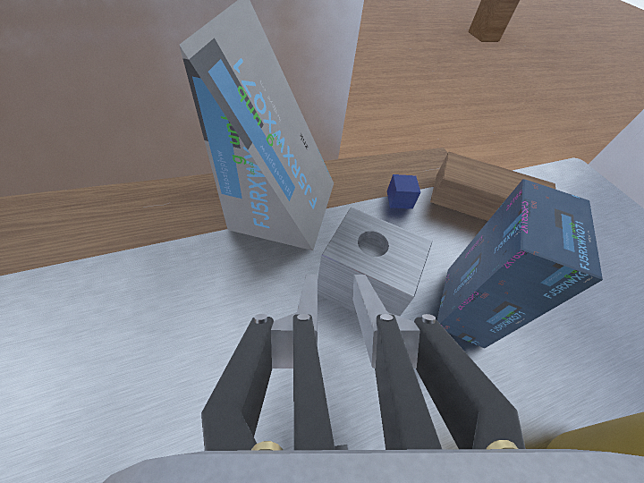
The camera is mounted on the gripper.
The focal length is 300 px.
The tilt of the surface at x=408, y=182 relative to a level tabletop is 0 degrees.
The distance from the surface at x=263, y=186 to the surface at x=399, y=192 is 0.136 m.
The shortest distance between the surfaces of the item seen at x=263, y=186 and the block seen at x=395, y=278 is 0.020 m.
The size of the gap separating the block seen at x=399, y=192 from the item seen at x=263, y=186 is 0.057 m.
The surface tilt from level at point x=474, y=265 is 90 degrees.
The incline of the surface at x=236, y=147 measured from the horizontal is 90 degrees.
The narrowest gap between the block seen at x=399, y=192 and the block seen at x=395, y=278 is 0.071 m.
